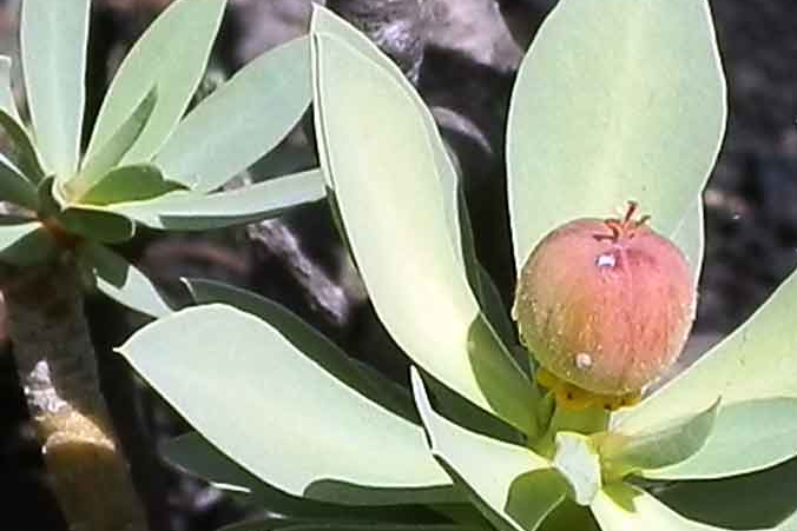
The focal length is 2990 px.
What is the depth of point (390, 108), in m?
0.329
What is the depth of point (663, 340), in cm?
32.7
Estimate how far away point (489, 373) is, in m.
0.345
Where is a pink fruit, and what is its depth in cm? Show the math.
Pixel: (606, 304)
Opposite edges: (583, 386), (632, 203)
Size in pixels = sqrt((632 - 583)^2 + (386 - 203)^2) = 189 px
Physical size ≈ 2.1 cm
Distance from the camera = focal length * physical size / size in pixels = 2990 * 2.1 / 189 = 33.2 cm
